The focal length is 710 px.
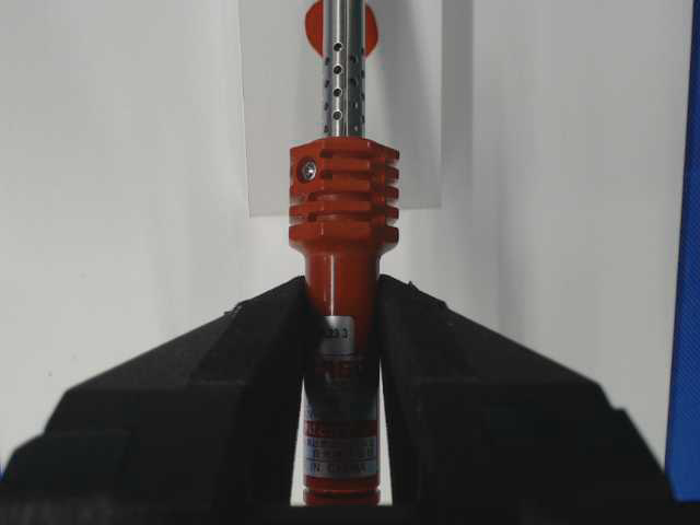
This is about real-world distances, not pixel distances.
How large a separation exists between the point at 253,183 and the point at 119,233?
47 mm

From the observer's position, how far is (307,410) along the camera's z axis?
0.150m

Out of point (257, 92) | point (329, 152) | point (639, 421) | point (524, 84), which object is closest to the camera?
point (329, 152)

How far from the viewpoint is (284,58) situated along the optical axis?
0.665 ft

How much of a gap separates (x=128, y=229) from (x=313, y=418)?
104 mm

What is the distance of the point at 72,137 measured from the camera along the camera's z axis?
21.4 cm

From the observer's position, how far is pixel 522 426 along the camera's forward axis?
7.3cm

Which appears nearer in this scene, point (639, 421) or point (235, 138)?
point (235, 138)

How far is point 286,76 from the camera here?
20.4cm

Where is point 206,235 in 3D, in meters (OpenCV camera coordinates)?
(-0.044, -0.012, 0.224)

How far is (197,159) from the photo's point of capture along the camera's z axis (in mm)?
220

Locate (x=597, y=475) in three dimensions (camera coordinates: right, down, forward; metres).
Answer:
(0.024, 0.019, 0.067)

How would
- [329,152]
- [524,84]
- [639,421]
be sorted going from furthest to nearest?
[639,421] → [524,84] → [329,152]

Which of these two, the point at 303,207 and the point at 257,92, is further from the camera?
the point at 257,92

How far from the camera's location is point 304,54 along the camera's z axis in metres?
0.203

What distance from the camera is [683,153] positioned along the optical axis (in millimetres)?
241

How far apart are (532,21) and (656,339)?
119 millimetres

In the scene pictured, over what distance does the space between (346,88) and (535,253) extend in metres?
0.112

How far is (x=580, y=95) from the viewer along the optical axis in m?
0.232

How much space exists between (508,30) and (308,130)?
2.89 inches

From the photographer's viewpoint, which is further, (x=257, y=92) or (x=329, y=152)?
(x=257, y=92)

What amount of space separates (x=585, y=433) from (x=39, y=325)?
0.631ft

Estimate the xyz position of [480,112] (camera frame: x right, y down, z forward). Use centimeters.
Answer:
(4.4, -5.2, 22.9)
